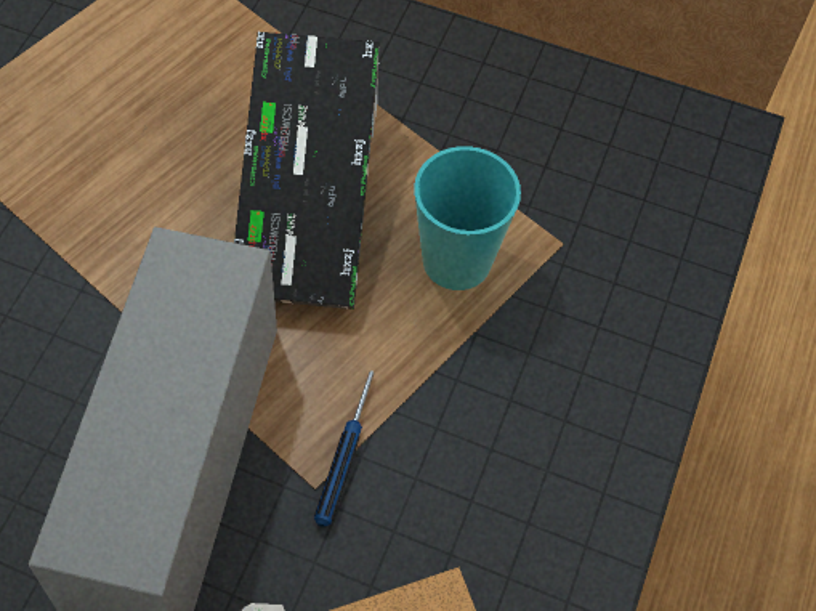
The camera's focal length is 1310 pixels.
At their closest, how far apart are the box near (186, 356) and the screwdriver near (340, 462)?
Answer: 6 centimeters
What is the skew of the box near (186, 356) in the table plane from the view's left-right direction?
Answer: 78°
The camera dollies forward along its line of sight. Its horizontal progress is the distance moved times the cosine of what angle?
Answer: 61°
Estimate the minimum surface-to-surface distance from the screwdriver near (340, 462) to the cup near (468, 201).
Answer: 8 centimeters
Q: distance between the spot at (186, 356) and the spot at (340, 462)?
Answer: 14 centimeters
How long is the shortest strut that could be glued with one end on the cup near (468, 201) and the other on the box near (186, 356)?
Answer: 11 centimeters
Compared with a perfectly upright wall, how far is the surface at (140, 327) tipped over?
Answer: 90°
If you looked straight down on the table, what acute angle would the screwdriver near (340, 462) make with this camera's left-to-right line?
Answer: 74°
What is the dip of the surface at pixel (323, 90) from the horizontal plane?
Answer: 25°
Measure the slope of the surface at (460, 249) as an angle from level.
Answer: 83°
